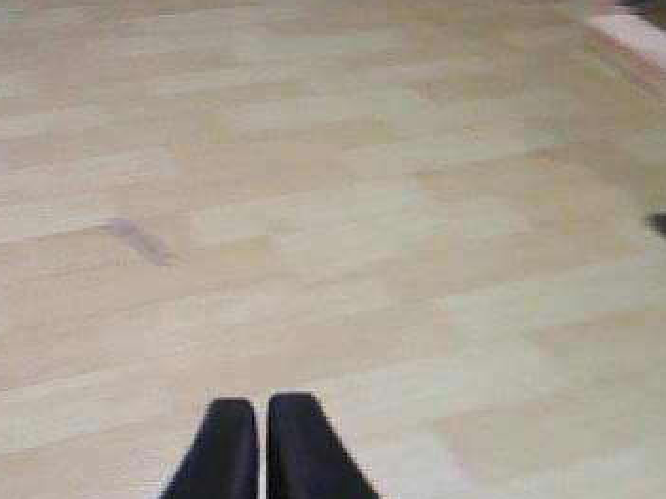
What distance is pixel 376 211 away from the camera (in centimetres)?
181.8

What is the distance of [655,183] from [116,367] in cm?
118.7

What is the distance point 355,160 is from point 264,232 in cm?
33.2

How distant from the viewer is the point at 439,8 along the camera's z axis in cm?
268.9

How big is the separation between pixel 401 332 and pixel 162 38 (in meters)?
1.227

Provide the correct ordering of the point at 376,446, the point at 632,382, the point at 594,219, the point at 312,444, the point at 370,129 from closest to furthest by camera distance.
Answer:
the point at 312,444 → the point at 376,446 → the point at 632,382 → the point at 594,219 → the point at 370,129

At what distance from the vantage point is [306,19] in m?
2.560

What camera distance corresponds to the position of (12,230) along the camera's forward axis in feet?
5.467

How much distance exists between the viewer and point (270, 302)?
1571 millimetres

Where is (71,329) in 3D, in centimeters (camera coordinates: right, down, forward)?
(-41.4, 12.7, 146.8)

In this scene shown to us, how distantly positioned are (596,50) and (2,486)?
6.192 ft

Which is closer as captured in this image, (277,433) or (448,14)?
(277,433)

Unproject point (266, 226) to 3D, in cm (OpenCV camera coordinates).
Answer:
(-12.3, -4.2, 175.0)

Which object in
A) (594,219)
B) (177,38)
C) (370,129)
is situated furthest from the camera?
(177,38)

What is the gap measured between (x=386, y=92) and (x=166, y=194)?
68.0 cm

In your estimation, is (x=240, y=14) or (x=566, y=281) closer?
(x=566, y=281)

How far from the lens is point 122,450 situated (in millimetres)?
1279

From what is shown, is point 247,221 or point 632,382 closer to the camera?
point 632,382

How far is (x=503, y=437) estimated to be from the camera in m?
1.378

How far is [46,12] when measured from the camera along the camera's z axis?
247.8 cm

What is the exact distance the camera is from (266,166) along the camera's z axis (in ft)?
6.314

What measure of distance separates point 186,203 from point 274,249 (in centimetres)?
21.8

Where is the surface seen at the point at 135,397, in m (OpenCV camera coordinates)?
(-0.287, 0.216, 1.361)
